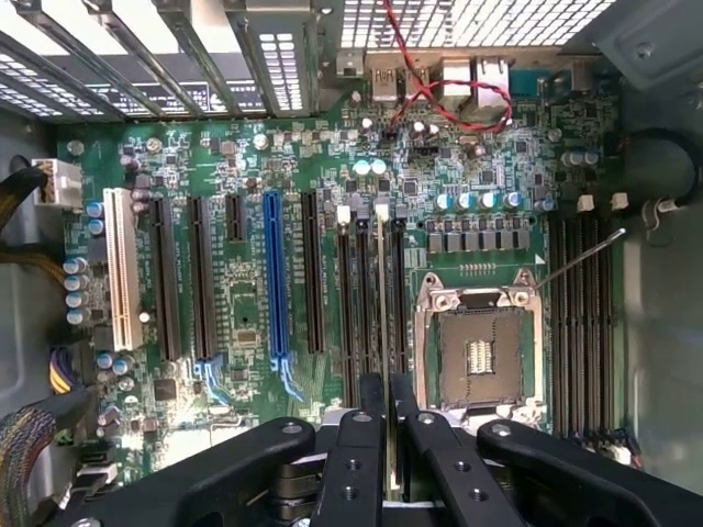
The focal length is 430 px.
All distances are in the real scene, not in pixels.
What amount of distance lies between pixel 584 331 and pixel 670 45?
0.507 feet

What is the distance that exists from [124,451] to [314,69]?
9.04 inches

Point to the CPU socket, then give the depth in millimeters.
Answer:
(480, 354), 255 millimeters

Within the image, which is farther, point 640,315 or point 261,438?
point 640,315

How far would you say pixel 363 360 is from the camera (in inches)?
9.80

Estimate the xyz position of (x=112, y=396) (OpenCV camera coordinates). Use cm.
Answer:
(-13.5, 7.3, 24.3)

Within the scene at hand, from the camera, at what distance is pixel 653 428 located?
24.5 centimetres

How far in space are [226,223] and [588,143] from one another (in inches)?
8.52

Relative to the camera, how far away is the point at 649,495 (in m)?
0.076

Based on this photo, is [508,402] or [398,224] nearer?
[398,224]

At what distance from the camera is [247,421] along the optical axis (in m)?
0.249

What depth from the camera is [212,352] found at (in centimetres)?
23.9

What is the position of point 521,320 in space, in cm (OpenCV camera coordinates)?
(10.1, 3.0, 25.5)

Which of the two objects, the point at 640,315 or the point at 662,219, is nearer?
the point at 662,219

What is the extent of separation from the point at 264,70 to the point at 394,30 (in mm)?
59

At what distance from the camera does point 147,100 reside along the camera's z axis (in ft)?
0.689

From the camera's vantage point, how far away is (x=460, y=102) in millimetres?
234

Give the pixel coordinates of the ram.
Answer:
(383, 286)

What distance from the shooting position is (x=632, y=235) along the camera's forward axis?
0.255m
